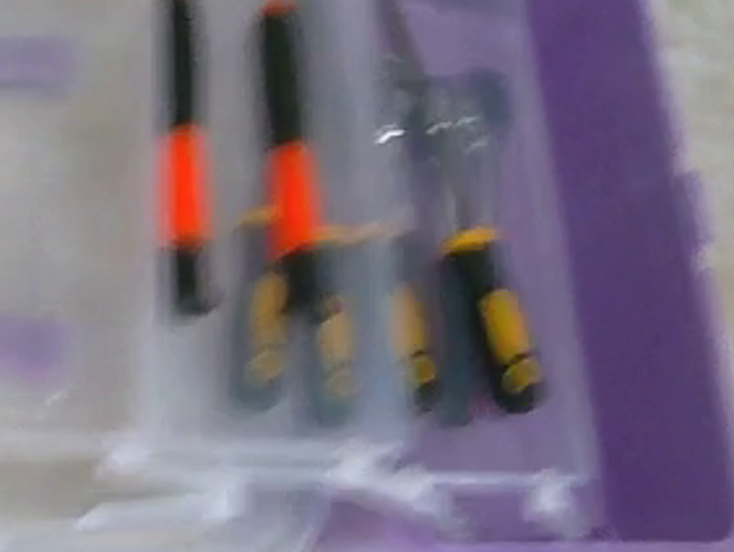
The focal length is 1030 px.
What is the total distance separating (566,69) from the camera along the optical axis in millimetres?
481

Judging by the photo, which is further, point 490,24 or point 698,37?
point 698,37

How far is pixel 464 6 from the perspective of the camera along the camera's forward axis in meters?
0.483

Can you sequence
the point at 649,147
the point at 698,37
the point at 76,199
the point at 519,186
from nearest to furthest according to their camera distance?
the point at 76,199
the point at 649,147
the point at 519,186
the point at 698,37

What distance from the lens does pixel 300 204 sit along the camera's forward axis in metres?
0.272

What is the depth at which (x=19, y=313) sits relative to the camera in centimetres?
34.5

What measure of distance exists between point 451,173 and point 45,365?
6.14 inches

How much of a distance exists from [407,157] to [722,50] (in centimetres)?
30.4

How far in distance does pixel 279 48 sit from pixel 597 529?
24.3 cm

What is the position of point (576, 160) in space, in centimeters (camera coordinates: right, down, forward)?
(9.1, -5.1, 47.0)

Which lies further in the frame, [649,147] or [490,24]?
[490,24]

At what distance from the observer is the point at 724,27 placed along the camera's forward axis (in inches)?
23.58

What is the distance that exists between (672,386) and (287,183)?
204mm

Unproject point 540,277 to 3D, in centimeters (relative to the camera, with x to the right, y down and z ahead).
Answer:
(7.3, 0.1, 45.6)

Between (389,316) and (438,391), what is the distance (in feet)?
0.150

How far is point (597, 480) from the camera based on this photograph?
0.435 meters

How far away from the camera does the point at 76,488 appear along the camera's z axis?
336 mm

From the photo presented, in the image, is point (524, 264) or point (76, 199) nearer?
point (76, 199)

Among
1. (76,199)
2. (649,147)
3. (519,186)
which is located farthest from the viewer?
(519,186)

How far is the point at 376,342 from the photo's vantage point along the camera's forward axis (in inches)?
10.87

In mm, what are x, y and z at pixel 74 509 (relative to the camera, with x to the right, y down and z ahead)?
(-98, 78, 333)

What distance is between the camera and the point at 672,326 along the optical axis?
1.363 ft

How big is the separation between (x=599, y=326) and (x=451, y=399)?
5.61 inches
